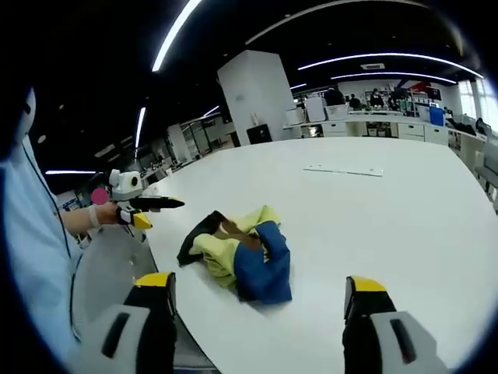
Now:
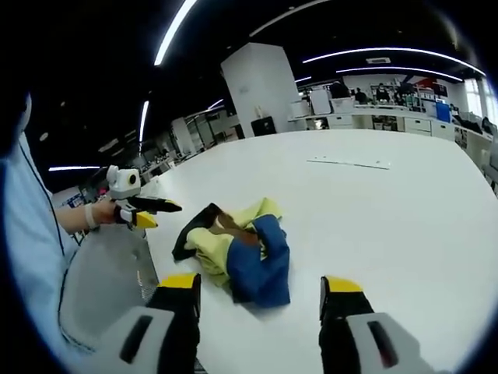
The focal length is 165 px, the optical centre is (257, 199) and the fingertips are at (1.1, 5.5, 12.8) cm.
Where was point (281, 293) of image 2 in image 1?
[282, 291]
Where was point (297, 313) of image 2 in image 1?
[298, 310]
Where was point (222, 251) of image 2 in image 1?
[229, 254]
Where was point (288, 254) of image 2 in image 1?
[288, 256]
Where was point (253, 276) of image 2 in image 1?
[258, 277]
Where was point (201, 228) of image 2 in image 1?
[206, 234]
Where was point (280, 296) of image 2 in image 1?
[281, 294]
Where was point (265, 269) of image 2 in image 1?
[268, 270]
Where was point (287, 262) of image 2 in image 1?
[288, 264]
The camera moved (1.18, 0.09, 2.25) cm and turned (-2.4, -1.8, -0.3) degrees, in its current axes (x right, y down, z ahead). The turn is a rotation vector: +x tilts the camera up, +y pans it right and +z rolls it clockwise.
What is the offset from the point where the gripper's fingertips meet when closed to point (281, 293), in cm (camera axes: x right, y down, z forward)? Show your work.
Same point in image 1: (282, 291)
Lens distortion: significant, but it mostly cancels in the depth
With the camera's turn undone = (282, 291) rotated by (2.4, 1.8, 0.3) degrees = (286, 283)
Parallax in y = 283 - 293 = -10 px
Pixels from centre = 283 - 199 = 84 px
Depth = (focal length * move down - pixels from centre * move ahead) / parallax = (165 * 0.09 - 84 * 2.25) / (-10) = (14.85 - 189) / (-10) = -174.15 / (-10) = 17.4 cm
Right of the camera: about 2.8 cm
Down from the camera: about 11.3 cm
Offset = (right, down, depth) - fingertips = (2.8, 11.3, 17.4) - (1.1, 5.5, 12.8) = (1.7, 5.8, 4.6) cm
Is that point where the fingertips would close? no
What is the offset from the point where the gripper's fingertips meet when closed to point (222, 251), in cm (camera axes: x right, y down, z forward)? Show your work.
Same point in image 1: (229, 254)
Lens distortion: too large to triangulate
Depth by eye: about 20.7 cm
Right of the camera: about -4.7 cm
Down from the camera: about 6.9 cm
Offset = (right, down, depth) - fingertips = (-4.7, 6.9, 20.7) - (1.1, 5.5, 12.8) = (-5.8, 1.4, 7.9) cm
Is that point where the fingertips would close? no
